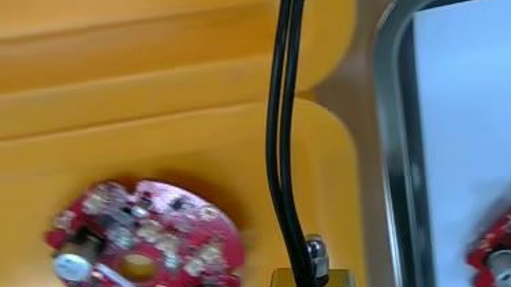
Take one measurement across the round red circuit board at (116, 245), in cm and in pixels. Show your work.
True size ~ 9.0 cm
Edge pixels: (49, 230), (234, 273)
Size in the image = sqrt((234 - 49)**2 + (273 - 230)**2) = 190 px
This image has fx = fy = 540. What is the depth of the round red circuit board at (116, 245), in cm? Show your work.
Distance from the camera = focal length * true size / size in the image = 540 * 9.0 / 190 = 25.6 cm
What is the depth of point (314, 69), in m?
0.181
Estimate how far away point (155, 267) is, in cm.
26.2
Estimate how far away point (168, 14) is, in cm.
23.3
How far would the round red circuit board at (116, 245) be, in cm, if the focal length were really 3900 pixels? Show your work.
Distance from the camera = focal length * true size / size in the image = 3900 * 9.0 / 190 = 184.7 cm
